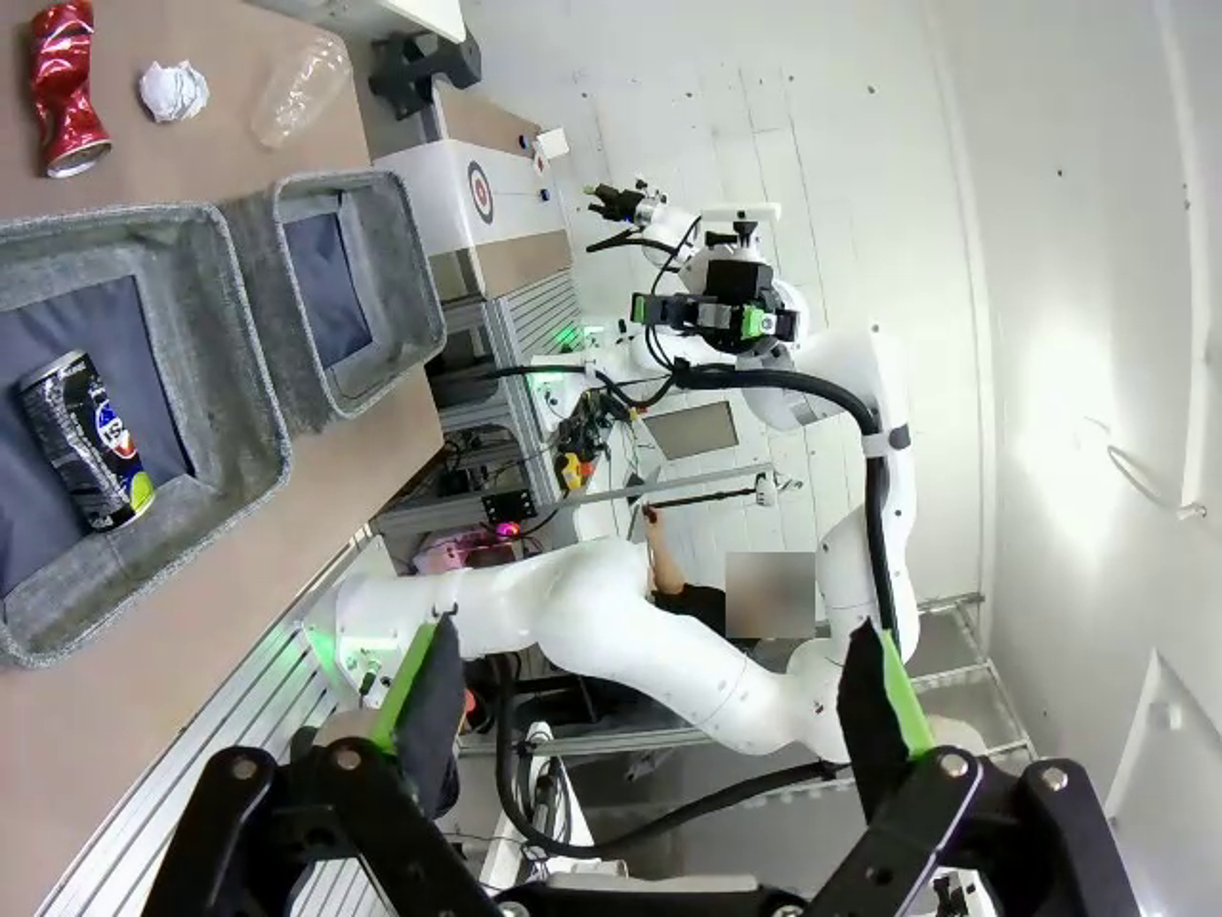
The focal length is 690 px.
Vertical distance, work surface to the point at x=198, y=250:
5 cm
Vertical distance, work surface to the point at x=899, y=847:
43 cm
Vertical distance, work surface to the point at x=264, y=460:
6 cm
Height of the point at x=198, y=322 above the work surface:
3 cm
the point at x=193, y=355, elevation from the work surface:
2 cm
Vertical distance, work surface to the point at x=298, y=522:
0 cm
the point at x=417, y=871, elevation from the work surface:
36 cm
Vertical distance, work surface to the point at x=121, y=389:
0 cm
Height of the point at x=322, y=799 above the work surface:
34 cm
